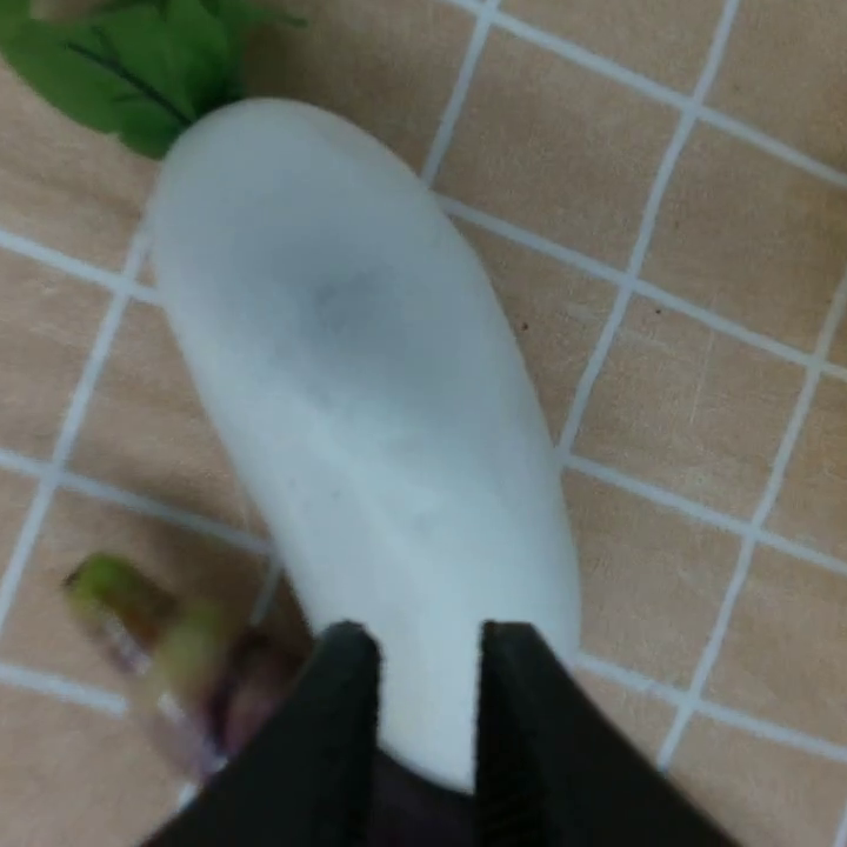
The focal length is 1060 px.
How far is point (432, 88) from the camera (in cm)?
22.9
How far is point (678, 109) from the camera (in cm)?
24.0
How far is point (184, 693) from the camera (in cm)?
20.7
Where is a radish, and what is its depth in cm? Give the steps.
Pixel: (344, 337)
Endpoints: (203, 405), (475, 254)
Size in pixels = √((475 - 203)² + (405 - 254)²) = 311 px
Physical size ≈ 5.6 cm
Depth = focal length × physical size / size in pixels = 1060 × 5.6 / 311 = 19.1 cm
